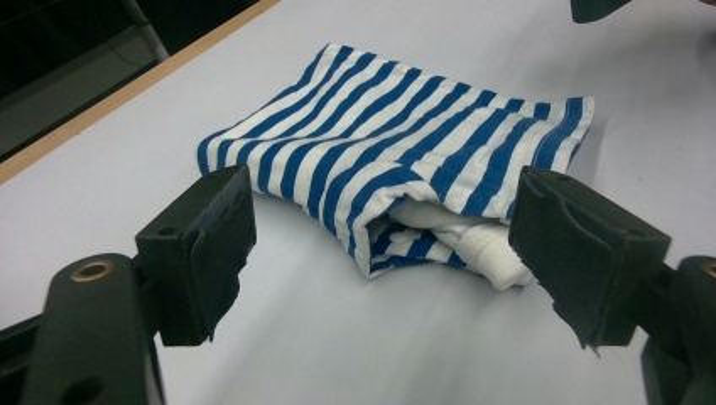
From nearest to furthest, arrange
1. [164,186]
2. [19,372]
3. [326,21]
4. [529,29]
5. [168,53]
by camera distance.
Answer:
[19,372], [164,186], [529,29], [326,21], [168,53]

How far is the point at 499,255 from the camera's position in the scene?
0.477ft

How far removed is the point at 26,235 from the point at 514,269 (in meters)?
0.315

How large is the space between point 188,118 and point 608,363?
0.336 metres

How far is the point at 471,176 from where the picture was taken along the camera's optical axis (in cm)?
16.7

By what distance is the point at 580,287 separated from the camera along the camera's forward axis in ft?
0.260

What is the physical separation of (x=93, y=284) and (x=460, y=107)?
0.213 metres

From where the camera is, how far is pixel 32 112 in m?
1.360

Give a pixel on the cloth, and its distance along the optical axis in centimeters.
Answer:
(406,134), 20.1 centimeters

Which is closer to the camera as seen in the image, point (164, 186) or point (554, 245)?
point (554, 245)

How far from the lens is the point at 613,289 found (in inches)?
2.82

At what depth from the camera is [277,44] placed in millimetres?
398

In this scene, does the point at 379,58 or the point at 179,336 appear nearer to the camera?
the point at 179,336

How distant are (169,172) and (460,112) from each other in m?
0.211

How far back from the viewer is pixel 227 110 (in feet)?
1.047

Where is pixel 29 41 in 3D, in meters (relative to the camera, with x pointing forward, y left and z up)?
(1.352, 1.218, 0.599)

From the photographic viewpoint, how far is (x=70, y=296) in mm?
61

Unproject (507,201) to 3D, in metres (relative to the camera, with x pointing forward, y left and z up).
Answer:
(0.151, -0.062, 0.000)
